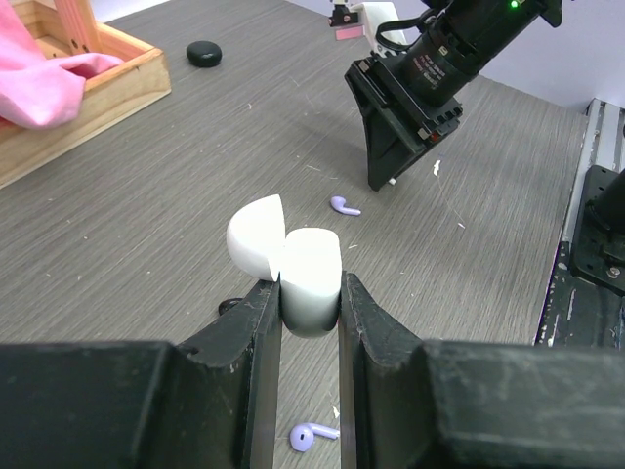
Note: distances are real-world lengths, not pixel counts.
How far off is pixel (37, 116) from pixel (440, 189)? It comes to 15.7 inches.
From the camera, how far is pixel (589, 292)? I'd estimate 14.2 inches.
Estimate how far from the lens the white charging case at (311, 275) is. Maybe 4.8 inches.
What depth does the camera see pixel (306, 162) at? Somewhere near 17.1 inches.
What's the camera depth reading for pixel (440, 189)? Roughly 17.1 inches from the viewpoint.
